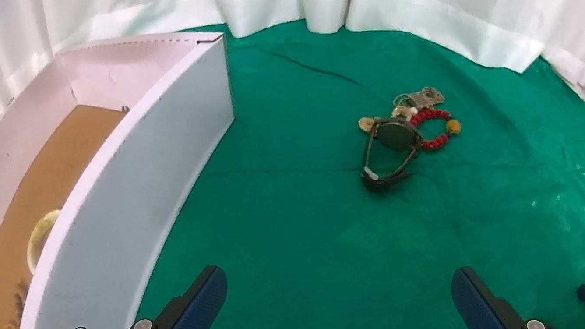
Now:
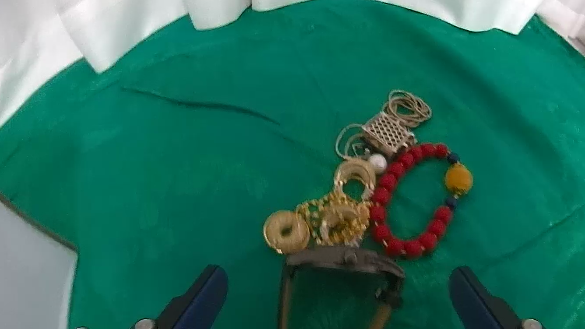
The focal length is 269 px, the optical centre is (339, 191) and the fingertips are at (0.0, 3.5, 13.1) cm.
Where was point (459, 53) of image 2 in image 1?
[468, 76]
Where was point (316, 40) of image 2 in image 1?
[384, 55]
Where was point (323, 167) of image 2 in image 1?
[387, 108]
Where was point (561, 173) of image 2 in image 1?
[524, 146]
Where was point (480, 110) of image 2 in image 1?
[474, 104]
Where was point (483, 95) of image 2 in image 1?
[477, 98]
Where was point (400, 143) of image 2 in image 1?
[425, 105]
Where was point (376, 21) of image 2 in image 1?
[421, 50]
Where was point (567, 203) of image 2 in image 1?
[524, 160]
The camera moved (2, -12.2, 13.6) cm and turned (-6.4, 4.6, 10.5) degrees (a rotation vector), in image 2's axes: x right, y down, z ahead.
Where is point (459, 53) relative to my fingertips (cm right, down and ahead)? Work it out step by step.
Match in image 1: (468, 76)
Lens distortion: too large to triangulate
Estimated depth: about 19.9 cm
Right of the camera: about 10.7 cm
Down from the camera: about -12.2 cm
From the fingertips = (right, down, depth) - fingertips = (10.7, -12.2, 19.9) - (0.0, 3.5, 13.1) = (10.7, -15.7, 6.8) cm
Would the fingertips close on that exact spot? no
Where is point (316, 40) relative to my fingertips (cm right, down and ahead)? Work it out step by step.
Match in image 1: (384, 55)
Lens distortion: too large to triangulate
Estimated depth: about 21.3 cm
Right of the camera: about -2.0 cm
Down from the camera: about -13.4 cm
From the fingertips = (right, down, depth) - fingertips = (-2.0, -13.4, 21.3) - (0.0, 3.5, 13.1) = (-2.0, -16.9, 8.2) cm
Would the fingertips close on that exact spot? no
